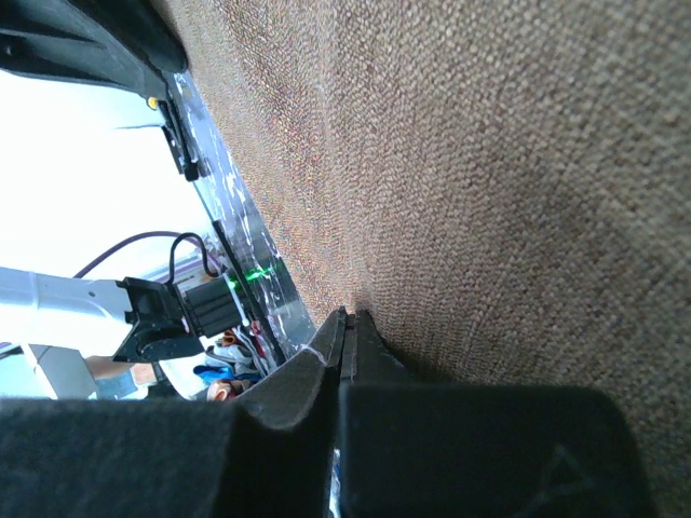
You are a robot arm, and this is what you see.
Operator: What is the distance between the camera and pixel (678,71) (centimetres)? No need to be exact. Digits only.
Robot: 4
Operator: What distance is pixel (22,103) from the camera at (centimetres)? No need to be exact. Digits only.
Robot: 57
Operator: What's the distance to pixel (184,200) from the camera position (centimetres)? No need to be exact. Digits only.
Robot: 79
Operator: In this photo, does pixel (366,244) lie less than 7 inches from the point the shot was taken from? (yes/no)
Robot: yes
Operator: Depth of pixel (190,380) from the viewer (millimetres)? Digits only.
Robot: 881
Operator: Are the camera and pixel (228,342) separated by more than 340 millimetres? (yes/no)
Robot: yes
